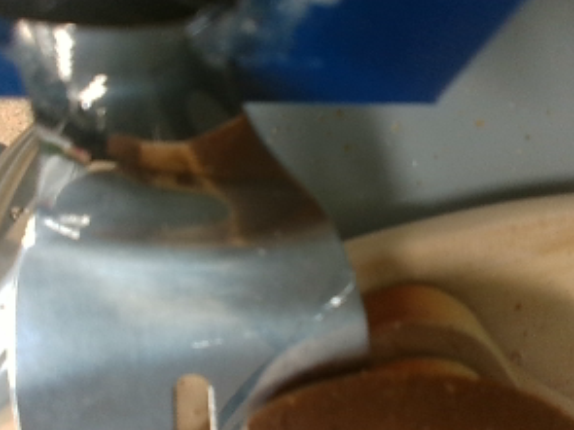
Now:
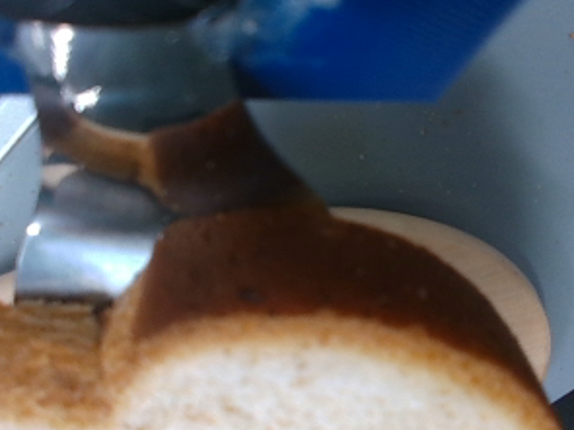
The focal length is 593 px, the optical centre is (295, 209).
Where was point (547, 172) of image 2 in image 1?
out of view
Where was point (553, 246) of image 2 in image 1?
out of view
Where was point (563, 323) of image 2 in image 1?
out of view
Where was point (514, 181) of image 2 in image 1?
out of view
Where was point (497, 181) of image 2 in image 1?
out of view
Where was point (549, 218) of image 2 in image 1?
out of view
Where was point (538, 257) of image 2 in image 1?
out of view
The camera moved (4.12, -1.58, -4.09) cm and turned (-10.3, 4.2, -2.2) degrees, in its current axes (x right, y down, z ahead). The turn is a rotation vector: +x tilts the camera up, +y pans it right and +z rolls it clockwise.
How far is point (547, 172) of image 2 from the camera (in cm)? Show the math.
Same point in image 1: out of view, so can't triangulate
Depth by eye ≈ 15.3 cm
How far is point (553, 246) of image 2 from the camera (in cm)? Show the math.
Same point in image 1: out of view, so can't triangulate
Depth by eye ≈ 16.5 cm
